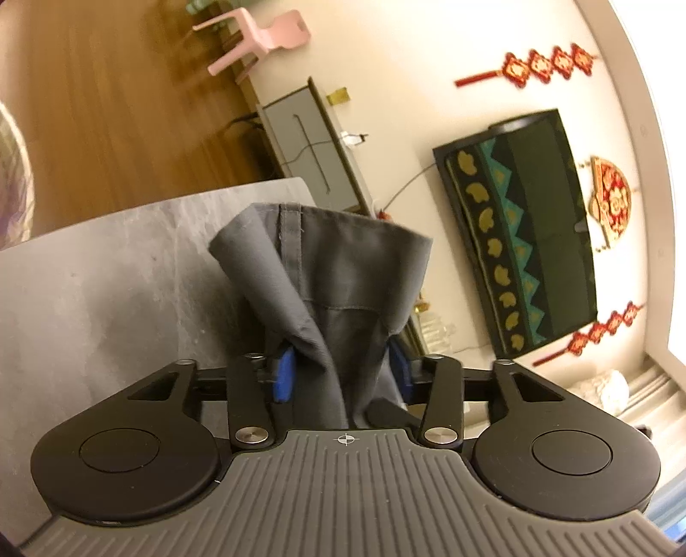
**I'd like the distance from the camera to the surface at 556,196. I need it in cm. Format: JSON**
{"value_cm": 159.6}

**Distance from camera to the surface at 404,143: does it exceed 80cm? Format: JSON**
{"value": true}

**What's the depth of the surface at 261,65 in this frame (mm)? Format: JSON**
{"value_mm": 1739}

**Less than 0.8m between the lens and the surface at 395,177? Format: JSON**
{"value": false}

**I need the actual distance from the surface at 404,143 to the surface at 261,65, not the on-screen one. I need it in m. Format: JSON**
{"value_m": 1.090}

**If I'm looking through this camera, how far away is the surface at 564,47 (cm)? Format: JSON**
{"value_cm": 139.4}

